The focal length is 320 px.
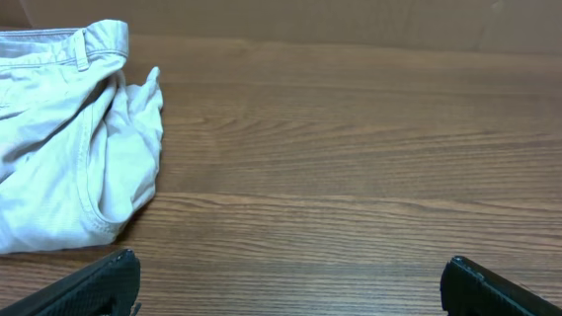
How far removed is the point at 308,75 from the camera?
0.493 m

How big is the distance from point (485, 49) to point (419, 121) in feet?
1.056

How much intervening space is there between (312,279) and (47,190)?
0.690ft

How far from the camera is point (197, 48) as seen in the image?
0.552m

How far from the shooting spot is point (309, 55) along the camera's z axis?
0.545 m

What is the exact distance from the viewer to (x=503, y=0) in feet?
1.757

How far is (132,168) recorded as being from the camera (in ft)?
0.932

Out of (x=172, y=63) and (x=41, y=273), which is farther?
(x=172, y=63)

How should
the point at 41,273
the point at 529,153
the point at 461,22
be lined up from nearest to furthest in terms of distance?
1. the point at 41,273
2. the point at 529,153
3. the point at 461,22

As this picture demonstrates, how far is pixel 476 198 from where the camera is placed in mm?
313

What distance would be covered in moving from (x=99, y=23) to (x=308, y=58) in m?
0.307

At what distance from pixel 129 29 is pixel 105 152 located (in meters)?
0.389

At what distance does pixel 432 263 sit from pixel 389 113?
22.0 cm

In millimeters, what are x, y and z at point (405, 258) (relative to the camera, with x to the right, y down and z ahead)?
(104, 83, 263)

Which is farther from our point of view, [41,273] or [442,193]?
[442,193]

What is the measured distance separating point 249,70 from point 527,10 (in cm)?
50.6

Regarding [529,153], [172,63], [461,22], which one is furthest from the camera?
[461,22]

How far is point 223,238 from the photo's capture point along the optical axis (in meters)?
0.273

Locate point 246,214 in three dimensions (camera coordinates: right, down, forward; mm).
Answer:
(-31, 51, 291)

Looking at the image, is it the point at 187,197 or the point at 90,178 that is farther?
the point at 187,197

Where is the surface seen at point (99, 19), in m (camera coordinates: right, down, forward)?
(-0.326, -0.250, 0.583)

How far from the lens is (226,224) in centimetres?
28.3

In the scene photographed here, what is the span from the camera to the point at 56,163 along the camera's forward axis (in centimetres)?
26.1
